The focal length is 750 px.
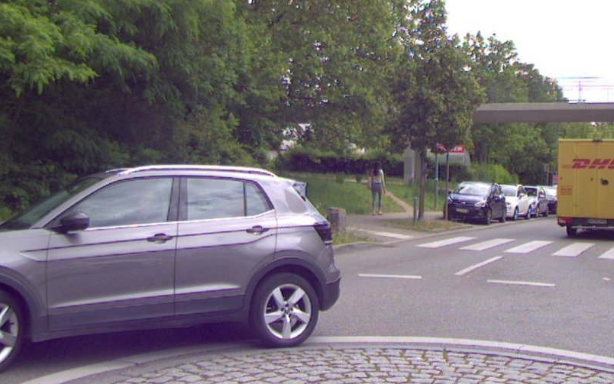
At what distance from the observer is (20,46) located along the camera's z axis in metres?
13.0

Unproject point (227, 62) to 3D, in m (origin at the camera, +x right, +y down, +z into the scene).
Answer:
(-2.18, -3.39, 20.27)

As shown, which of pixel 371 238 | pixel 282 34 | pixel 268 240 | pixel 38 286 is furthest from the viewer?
pixel 282 34

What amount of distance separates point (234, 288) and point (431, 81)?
58.2ft

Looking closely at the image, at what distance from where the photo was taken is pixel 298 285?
6.96m

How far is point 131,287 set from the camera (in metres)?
6.27

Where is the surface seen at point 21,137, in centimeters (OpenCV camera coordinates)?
(-650, -119, 1710)

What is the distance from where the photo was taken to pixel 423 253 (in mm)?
14305

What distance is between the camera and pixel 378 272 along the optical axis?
11.6 m

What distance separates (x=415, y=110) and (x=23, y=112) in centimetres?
1175

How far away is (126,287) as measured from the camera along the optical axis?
623 centimetres

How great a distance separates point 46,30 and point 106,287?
8.73m

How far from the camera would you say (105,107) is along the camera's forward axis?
18792mm

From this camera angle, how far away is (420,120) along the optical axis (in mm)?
22517

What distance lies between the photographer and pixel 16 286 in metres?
6.04

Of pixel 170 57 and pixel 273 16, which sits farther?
pixel 273 16

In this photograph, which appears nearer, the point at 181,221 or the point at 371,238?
the point at 181,221

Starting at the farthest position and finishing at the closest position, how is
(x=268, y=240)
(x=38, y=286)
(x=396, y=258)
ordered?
(x=396, y=258) > (x=268, y=240) > (x=38, y=286)

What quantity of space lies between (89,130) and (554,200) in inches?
490

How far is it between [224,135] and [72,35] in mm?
9272

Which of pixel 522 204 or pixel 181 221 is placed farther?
pixel 522 204

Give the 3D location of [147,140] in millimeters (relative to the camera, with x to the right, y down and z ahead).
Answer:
(-4028, -1247, 18965)

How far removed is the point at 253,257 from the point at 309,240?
567mm
